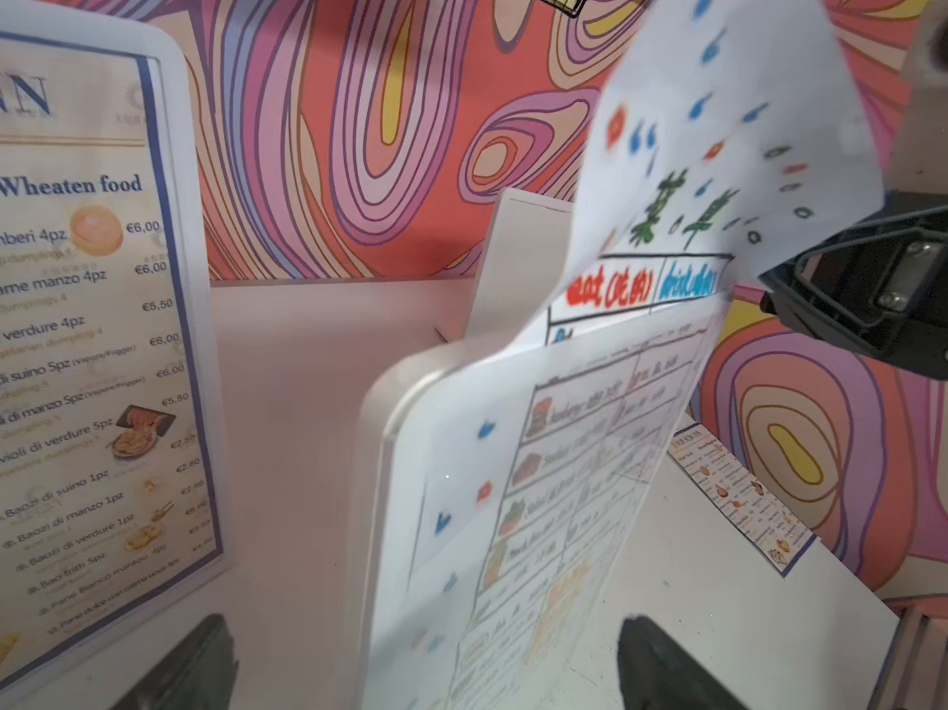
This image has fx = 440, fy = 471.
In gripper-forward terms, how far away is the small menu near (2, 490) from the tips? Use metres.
0.091 metres
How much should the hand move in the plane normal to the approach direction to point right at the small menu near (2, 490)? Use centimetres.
Left 18.3 centimetres, down 3.6 centimetres
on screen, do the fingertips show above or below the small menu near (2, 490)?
Below
